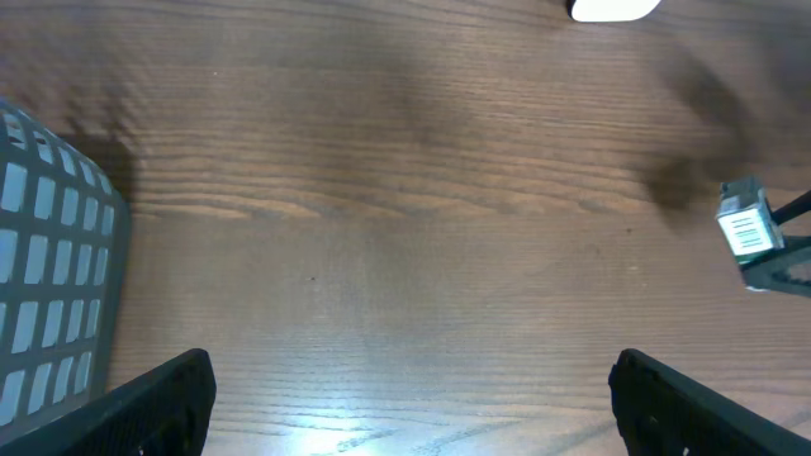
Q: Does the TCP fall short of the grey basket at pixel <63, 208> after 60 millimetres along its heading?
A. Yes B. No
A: A.
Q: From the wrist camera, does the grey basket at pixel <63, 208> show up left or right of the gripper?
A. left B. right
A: A.
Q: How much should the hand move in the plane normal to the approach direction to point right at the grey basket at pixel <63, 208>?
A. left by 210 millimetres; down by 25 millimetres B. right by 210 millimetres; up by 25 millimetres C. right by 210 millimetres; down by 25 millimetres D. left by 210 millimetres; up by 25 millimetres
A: A.
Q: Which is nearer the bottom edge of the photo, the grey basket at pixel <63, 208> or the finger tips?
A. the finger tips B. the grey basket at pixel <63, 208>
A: A.
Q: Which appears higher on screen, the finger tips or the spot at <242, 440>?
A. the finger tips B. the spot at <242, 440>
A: A.
